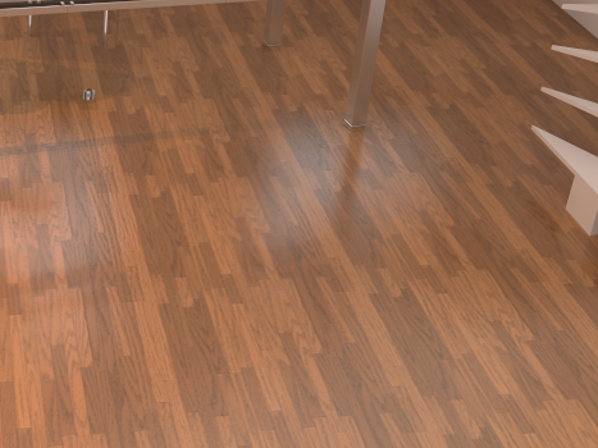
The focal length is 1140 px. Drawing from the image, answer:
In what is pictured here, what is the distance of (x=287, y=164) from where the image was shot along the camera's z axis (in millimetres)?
5122

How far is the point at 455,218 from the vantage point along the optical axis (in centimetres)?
487

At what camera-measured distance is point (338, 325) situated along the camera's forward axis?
4.09 meters

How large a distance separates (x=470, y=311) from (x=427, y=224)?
2.06ft

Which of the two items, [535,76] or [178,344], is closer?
[178,344]

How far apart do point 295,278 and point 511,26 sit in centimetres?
324

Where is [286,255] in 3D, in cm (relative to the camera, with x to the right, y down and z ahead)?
(-5, 12, 446)

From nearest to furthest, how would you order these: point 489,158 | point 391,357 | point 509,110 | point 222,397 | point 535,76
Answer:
point 222,397, point 391,357, point 489,158, point 509,110, point 535,76

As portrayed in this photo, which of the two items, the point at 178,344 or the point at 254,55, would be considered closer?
the point at 178,344

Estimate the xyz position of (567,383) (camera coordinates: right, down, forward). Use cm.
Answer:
(92, 55, 395)

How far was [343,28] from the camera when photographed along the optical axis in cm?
664

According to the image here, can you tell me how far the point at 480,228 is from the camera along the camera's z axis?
482 cm

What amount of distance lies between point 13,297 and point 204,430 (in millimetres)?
960

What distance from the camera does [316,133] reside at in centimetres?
542

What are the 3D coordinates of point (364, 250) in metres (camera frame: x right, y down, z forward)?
(0.26, 0.11, 4.56)

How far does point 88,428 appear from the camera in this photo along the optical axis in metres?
3.46

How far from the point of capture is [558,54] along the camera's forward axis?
6643 millimetres

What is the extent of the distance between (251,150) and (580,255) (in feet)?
4.98

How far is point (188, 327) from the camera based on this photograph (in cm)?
398

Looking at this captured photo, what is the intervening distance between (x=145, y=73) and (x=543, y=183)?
81.0 inches

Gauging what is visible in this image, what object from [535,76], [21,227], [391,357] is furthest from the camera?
[535,76]

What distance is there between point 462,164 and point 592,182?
65cm
